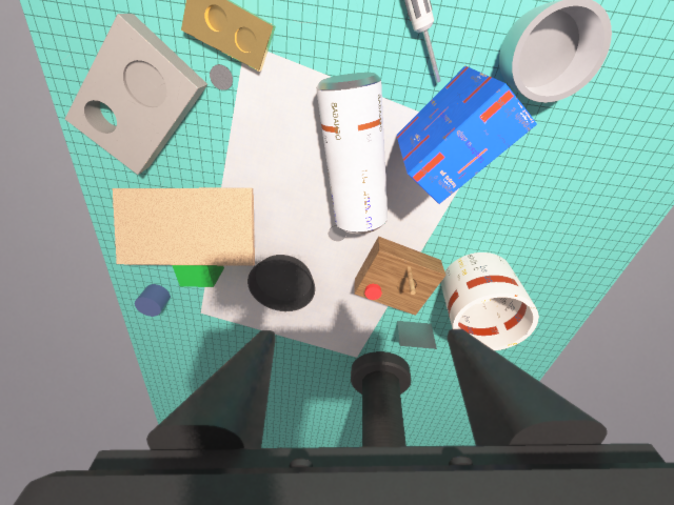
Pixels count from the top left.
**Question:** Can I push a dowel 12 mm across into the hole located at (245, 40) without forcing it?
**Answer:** Yes

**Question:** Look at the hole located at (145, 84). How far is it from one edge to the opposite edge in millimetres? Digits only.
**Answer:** 37

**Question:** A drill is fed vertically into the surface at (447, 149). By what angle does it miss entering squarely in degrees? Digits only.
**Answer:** 0

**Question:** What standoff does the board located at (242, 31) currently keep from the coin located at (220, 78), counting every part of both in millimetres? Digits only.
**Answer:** 11

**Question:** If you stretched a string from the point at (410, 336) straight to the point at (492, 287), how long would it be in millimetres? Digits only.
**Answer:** 137

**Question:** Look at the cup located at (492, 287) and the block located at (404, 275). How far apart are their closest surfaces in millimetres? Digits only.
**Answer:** 13

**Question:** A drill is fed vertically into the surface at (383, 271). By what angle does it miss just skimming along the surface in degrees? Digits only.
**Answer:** 90

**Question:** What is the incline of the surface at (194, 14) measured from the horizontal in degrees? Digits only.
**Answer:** 0

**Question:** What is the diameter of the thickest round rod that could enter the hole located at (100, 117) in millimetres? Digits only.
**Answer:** 29

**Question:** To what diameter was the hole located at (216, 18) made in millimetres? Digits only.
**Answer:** 18

